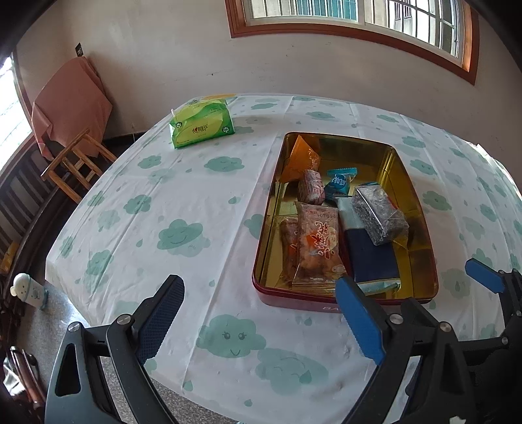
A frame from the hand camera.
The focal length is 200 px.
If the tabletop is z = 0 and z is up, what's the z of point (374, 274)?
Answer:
Its height is 1.2 inches.
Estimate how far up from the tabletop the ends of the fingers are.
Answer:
The drop is 2.9 inches.
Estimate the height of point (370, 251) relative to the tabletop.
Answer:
Its height is 1.2 inches.
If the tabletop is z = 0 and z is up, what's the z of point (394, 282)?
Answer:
Its height is 1.2 inches.
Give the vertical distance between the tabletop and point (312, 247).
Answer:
It's 1.6 inches up.
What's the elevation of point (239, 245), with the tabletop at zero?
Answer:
Its height is 0.0 inches.
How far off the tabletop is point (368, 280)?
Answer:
It's 1.2 inches up.
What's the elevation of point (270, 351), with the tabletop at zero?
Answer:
Its height is 0.0 inches.
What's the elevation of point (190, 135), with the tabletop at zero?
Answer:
Its height is 1.0 inches.
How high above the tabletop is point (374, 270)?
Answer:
It's 1.2 inches up.
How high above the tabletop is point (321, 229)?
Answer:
It's 1.5 inches up.
